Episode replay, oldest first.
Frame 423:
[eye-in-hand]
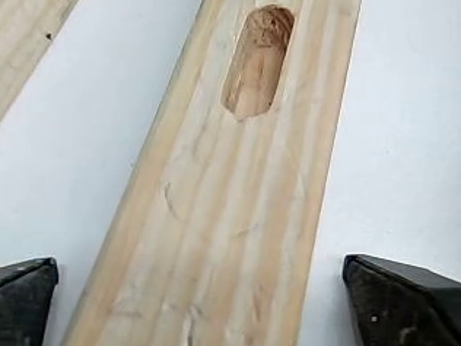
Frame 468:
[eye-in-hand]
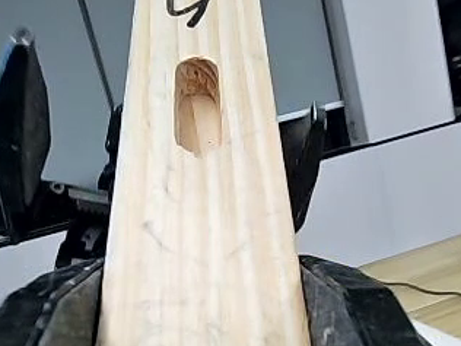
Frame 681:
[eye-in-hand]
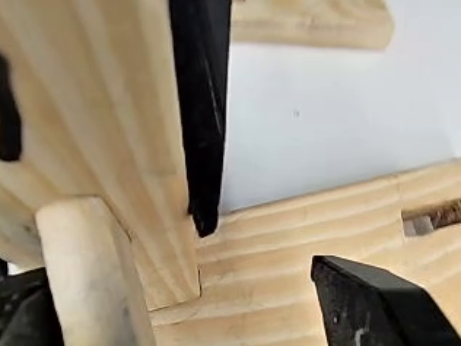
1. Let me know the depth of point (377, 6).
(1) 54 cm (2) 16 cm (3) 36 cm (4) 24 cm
(3)
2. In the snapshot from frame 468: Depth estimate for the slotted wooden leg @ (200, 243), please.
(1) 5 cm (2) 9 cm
(2)
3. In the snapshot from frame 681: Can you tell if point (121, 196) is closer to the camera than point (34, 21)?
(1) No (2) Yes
(1)
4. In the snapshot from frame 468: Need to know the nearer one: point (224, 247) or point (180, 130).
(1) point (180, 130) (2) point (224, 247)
(2)
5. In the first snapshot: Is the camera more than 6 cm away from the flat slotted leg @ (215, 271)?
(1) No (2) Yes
(2)
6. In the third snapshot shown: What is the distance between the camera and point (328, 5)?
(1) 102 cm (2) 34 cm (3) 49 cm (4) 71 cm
(2)
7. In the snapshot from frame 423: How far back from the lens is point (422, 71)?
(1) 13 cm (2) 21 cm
(1)
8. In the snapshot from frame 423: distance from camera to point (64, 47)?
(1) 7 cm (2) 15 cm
(2)
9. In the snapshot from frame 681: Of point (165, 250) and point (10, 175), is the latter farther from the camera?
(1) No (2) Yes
(1)
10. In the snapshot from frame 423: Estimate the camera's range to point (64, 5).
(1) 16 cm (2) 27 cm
(1)
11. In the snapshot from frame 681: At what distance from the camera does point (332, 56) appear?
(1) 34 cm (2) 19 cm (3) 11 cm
(1)
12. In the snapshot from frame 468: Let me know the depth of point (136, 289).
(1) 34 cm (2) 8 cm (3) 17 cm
(2)
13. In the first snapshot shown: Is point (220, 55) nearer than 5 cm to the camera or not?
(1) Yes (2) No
(2)
